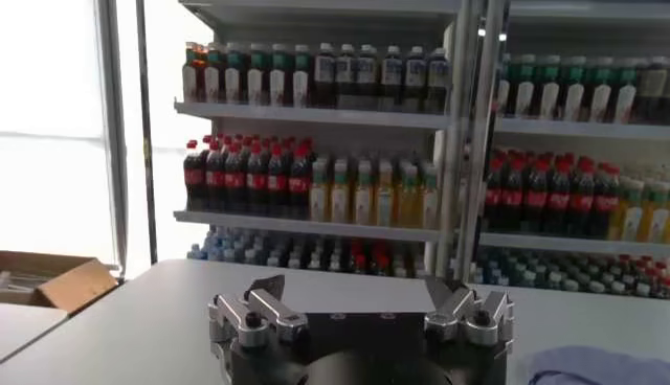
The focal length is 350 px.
- Range to the T-shirt at column 596, row 366?
A. 11 inches
B. 7 inches
C. 15 inches
- C
- Find how much deeper the spot at column 21, row 30 is than the spot at column 350, row 188 in this image.
A. 13 inches
B. 45 inches
C. 7 inches
D. 24 inches
- D
- Depth reading at the spot at column 282, row 152?
A. 89 inches
B. 45 inches
C. 23 inches
- B
